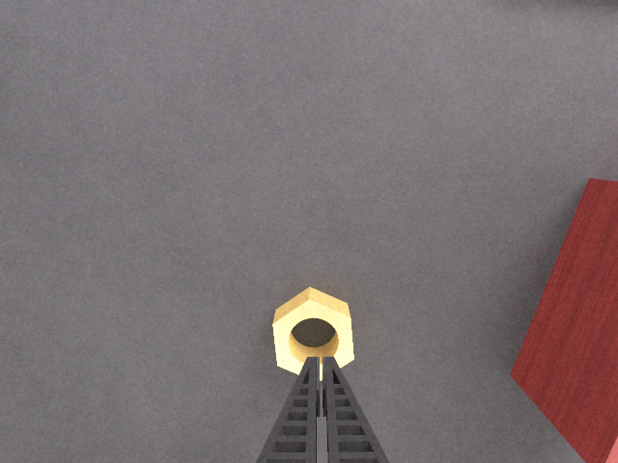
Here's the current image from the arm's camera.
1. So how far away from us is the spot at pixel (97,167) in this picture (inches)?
7.5 in
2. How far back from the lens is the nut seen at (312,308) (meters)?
0.185 m
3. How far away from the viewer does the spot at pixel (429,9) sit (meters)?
0.179 m
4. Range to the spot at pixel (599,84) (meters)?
0.184 m
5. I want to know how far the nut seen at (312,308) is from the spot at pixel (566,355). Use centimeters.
9.9 cm
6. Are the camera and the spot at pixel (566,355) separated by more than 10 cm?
Yes
